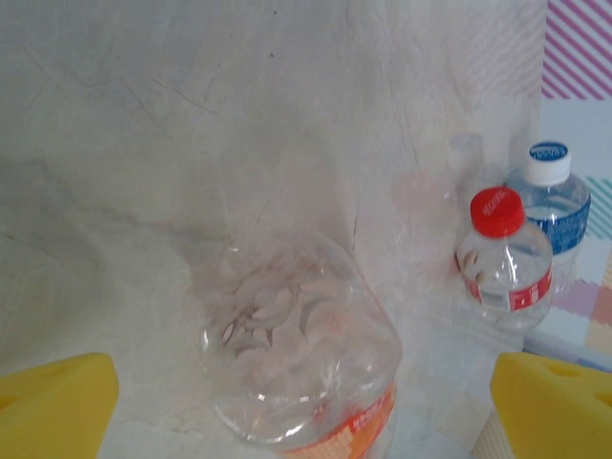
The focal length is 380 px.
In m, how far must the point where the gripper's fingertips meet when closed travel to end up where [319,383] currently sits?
0.015

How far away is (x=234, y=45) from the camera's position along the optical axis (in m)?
0.113

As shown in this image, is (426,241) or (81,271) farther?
(426,241)

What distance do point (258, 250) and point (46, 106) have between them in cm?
8.1

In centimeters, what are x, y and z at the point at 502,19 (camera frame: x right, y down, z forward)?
(12.8, -13.4, 23.5)

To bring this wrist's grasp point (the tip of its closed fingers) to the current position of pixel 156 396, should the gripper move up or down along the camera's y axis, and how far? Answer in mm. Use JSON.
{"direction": "down", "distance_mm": 22}

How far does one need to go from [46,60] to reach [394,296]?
0.209 m

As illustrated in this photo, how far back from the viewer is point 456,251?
0.955ft

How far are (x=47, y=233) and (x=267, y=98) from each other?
77mm

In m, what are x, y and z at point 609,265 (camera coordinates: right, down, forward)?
(0.365, 0.041, 0.439)

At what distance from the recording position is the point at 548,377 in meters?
0.075

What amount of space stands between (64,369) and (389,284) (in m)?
0.182

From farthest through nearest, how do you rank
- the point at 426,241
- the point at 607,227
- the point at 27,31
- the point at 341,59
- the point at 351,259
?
the point at 607,227 > the point at 426,241 > the point at 351,259 > the point at 341,59 > the point at 27,31

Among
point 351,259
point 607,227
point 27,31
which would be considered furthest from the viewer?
point 607,227

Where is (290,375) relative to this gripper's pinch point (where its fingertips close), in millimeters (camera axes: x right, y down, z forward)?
(-4, 5, 11)

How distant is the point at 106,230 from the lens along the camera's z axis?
0.101m

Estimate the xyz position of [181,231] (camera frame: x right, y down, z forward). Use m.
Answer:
(-0.037, 0.000, 0.117)

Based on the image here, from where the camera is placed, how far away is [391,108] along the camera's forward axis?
178 mm

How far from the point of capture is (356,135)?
165 millimetres

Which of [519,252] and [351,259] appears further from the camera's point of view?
[519,252]

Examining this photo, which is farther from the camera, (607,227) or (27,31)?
(607,227)

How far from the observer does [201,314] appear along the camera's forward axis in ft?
0.434

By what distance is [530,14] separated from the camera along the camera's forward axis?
0.264 m

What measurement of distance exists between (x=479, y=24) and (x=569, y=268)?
0.787ft

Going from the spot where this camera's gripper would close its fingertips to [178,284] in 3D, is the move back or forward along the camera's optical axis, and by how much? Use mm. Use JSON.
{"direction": "forward", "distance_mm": 30}

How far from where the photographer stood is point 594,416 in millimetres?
63

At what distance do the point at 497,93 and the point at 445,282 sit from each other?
0.474ft
